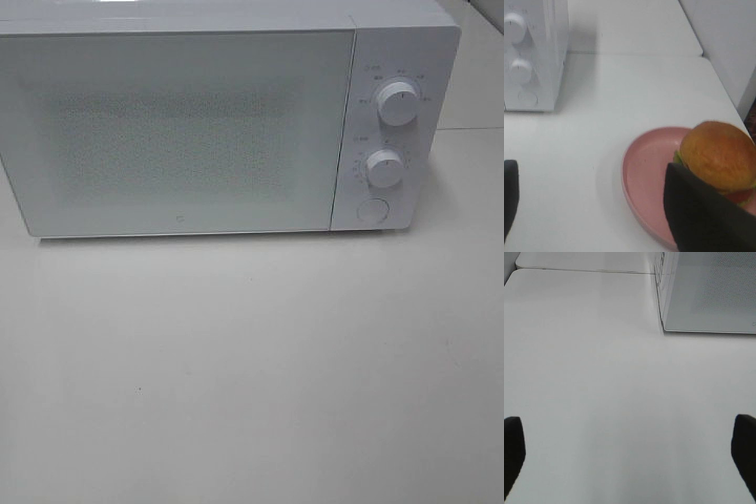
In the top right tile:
What distance is the pink plate seen at <650, 175> from the camera at? A rough figure will do. Don't use digits.
Seventeen inches
For alignment with the burger seen at <719, 154>, what lateral step should the arm take? A rough figure will do. Don't use digits.
Right: six inches
Camera view: the pink plate seen at <650, 175> left or right of the gripper?
Right
After going 17 inches forward, am I still short of the burger seen at <719, 154>? (Y/N)
N
